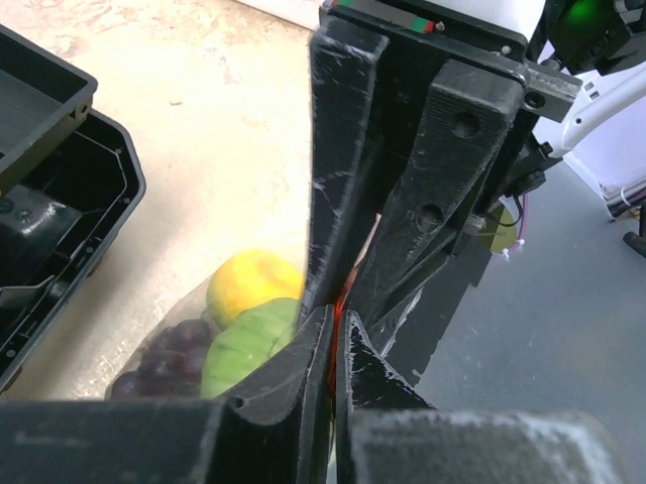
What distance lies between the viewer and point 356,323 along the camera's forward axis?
127 millimetres

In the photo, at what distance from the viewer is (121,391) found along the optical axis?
331mm

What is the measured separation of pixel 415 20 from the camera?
0.374ft

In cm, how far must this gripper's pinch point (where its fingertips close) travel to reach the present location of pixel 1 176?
14.9

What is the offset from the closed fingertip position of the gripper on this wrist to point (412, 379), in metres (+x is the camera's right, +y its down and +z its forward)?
(0.086, 0.116, 0.290)

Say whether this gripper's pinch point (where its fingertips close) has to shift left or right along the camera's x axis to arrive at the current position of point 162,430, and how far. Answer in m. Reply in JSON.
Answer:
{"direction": "left", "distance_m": 0.018}

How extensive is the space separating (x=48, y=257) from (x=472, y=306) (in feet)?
1.392

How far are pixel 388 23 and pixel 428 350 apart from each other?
399mm

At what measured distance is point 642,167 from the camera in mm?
692

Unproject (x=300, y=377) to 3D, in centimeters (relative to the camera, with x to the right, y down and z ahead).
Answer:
(-0.4, 2.7, 8.9)

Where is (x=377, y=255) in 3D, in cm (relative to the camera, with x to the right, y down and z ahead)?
(1.8, 0.5, 14.4)

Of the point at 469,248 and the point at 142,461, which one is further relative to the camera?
the point at 469,248

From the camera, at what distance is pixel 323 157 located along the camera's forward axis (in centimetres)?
14.1

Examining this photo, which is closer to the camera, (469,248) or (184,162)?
(184,162)

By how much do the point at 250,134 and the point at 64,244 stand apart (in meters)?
0.228

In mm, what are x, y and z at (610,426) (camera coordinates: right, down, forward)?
(370, 238, 526)

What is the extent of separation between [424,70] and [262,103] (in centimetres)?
42.1

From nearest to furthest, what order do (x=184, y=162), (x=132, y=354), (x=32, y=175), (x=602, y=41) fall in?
(x=602, y=41)
(x=32, y=175)
(x=132, y=354)
(x=184, y=162)

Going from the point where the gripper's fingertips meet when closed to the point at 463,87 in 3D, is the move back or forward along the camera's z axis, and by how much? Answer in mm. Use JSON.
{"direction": "back", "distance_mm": 41}

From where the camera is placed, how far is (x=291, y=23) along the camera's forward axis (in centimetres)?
58.4

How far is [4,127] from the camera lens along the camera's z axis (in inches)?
8.58

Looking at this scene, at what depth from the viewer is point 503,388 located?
0.481 meters

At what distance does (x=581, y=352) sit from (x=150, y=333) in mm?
531

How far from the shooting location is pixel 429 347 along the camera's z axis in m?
0.462

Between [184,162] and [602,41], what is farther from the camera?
[184,162]

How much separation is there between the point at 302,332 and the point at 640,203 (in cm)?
80.9

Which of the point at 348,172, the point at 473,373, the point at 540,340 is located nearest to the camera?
the point at 348,172
